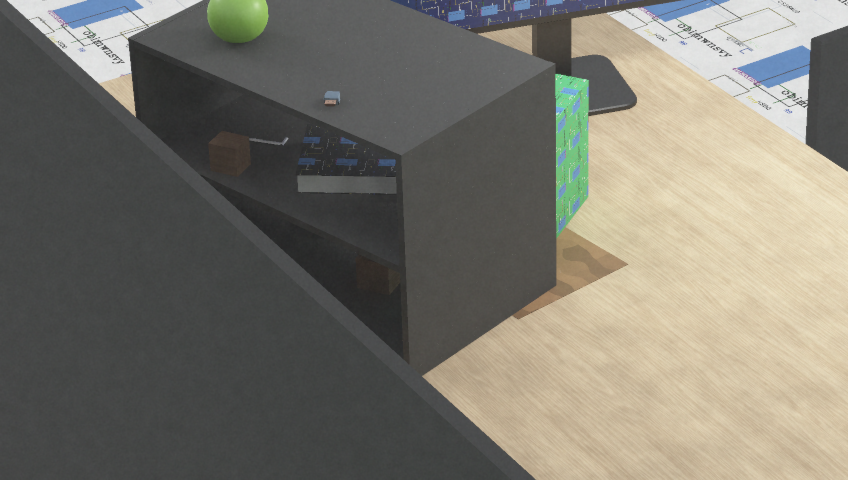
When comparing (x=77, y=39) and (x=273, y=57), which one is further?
(x=77, y=39)

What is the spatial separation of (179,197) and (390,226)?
17.18 inches

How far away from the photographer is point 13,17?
3451 mm

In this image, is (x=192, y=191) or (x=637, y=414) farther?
(x=637, y=414)

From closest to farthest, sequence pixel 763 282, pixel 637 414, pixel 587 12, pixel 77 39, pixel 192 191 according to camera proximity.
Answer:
pixel 192 191 → pixel 637 414 → pixel 763 282 → pixel 587 12 → pixel 77 39

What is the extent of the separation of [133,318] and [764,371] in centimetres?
82.1

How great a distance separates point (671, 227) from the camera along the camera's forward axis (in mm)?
3799

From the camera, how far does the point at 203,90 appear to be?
3.73 m

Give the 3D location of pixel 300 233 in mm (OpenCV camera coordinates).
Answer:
(-175, -9, 3794)

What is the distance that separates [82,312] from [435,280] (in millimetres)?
480

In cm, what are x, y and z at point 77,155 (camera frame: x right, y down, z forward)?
(-43.7, -10.7, 338.3)

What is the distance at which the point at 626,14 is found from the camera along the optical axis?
618.1 cm

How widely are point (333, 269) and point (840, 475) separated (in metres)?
0.80

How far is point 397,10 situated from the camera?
3.64 m

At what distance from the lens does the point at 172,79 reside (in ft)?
12.05

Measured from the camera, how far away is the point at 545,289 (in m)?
3.66

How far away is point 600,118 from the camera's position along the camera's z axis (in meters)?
4.07
